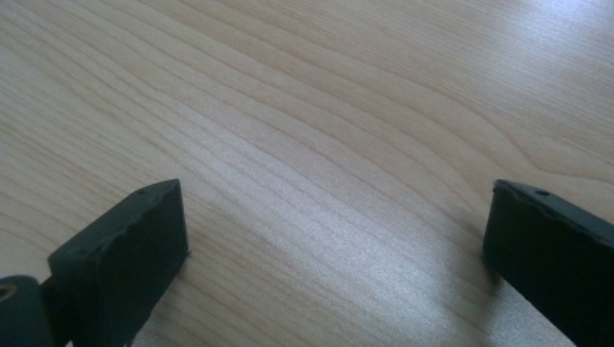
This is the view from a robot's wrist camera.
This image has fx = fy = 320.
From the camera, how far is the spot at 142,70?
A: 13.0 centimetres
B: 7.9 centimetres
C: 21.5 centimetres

A

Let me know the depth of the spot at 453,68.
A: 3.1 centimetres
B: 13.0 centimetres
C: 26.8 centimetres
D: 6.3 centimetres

B

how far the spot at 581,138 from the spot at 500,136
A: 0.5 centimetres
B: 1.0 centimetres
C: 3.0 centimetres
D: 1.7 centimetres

C

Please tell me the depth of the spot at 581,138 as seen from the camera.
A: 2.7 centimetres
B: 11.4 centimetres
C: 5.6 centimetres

B

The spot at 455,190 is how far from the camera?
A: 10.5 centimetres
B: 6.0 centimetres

A

